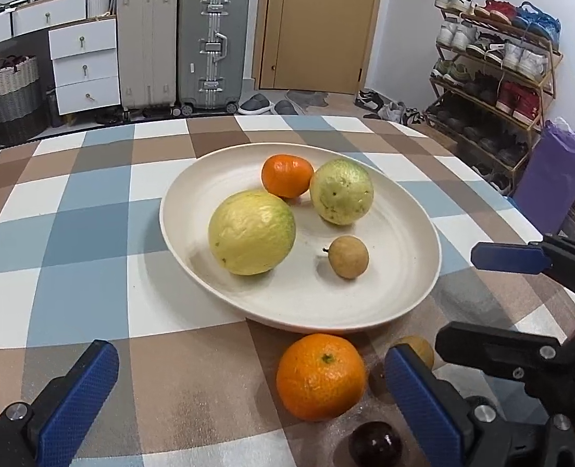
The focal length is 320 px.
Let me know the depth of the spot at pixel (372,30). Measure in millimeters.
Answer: approx. 2636 millimetres
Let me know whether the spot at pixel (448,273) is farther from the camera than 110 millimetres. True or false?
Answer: true
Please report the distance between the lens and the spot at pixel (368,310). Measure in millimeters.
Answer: approx. 214 millimetres
